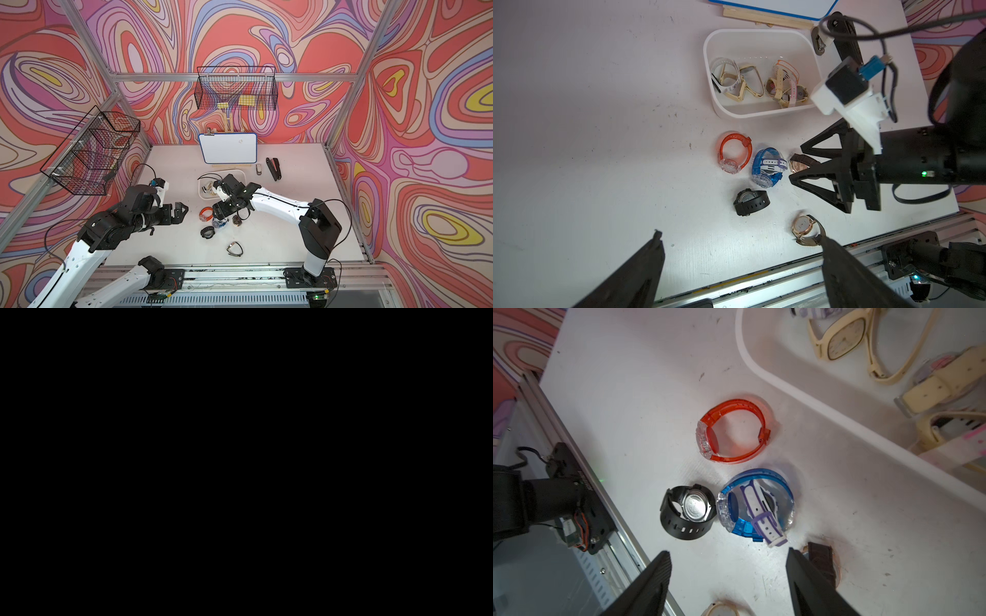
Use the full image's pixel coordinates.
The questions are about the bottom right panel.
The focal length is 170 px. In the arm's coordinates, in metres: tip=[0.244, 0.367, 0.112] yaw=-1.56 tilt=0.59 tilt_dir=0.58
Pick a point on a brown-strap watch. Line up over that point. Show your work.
Brown-strap watch: pixel (820, 556)
Spot straight below the gripper: (755, 527)
Offset right in the image ≈ 0.053 m
Offset up in the image ≈ -0.025 m
Image right, in the arm's axes = (cos(yaw), sin(yaw)) = (cos(-1.56), sin(-1.56)) = (0.011, -1.000)
Image up, in the arm's axes = (-sin(yaw), cos(yaw)) = (1.000, 0.011)
Move = offset right * image right + offset up * image up = 0.053 * (0.011, -1.000) + (-0.025) * (1.000, 0.011) = (-0.024, -0.053) m
Goal = tip + move = (0.244, 0.367) + (-0.024, -0.053) = (0.220, 0.314) m
Distance to move = sqrt((-0.024)^2 + (-0.053)^2) = 0.058 m
Lined up before the move (within 0.02 m)? 0.058 >= 0.02, so no
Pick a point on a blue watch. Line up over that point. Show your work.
Blue watch: pixel (741, 525)
Spot straight below the gripper: (755, 527)
Offset right in the image ≈ -0.020 m
Offset up in the image ≈ -0.008 m
Image right, in the arm's axes = (cos(yaw), sin(yaw)) = (cos(-1.56), sin(-1.56)) = (0.011, -1.000)
Image up, in the arm's axes = (-sin(yaw), cos(yaw)) = (1.000, 0.011)
Move = offset right * image right + offset up * image up = -0.020 * (0.011, -1.000) + (-0.008) * (1.000, 0.011) = (-0.008, 0.020) m
Goal = tip + move = (0.244, 0.367) + (-0.008, 0.020) = (0.236, 0.387) m
Distance to move = sqrt((-0.008)^2 + 0.020^2) = 0.022 m
Lined up before the move (within 0.02 m)? 0.022 >= 0.02, so no
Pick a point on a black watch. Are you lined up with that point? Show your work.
Black watch: pixel (689, 512)
Spot straight below the gripper: (755, 527)
Offset right in the image ≈ -0.082 m
Offset up in the image ≈ -0.001 m
Image right, in the arm's axes = (cos(yaw), sin(yaw)) = (cos(-1.56), sin(-1.56)) = (0.011, -1.000)
Image up, in the arm's axes = (-sin(yaw), cos(yaw)) = (1.000, 0.011)
Move = offset right * image right + offset up * image up = -0.082 * (0.011, -1.000) + (-0.001) * (1.000, 0.011) = (-0.002, 0.082) m
Goal = tip + move = (0.244, 0.367) + (-0.002, 0.082) = (0.242, 0.449) m
Distance to move = sqrt((-0.002)^2 + 0.082^2) = 0.082 m
Lined up (within 0.02 m)? 0.082 >= 0.02, so no
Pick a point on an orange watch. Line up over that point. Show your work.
Orange watch: pixel (706, 439)
Spot straight below the gripper: (755, 527)
Offset right in the image ≈ -0.054 m
Offset up in the image ≈ 0.074 m
Image right, in the arm's axes = (cos(yaw), sin(yaw)) = (cos(-1.56), sin(-1.56)) = (0.011, -1.000)
Image up, in the arm's axes = (-sin(yaw), cos(yaw)) = (1.000, 0.011)
Move = offset right * image right + offset up * image up = -0.054 * (0.011, -1.000) + 0.074 * (1.000, 0.011) = (0.073, 0.055) m
Goal = tip + move = (0.244, 0.367) + (0.073, 0.055) = (0.317, 0.422) m
Distance to move = sqrt(0.073^2 + 0.055^2) = 0.091 m
Lined up before the move (within 0.02 m)? 0.091 >= 0.02, so no
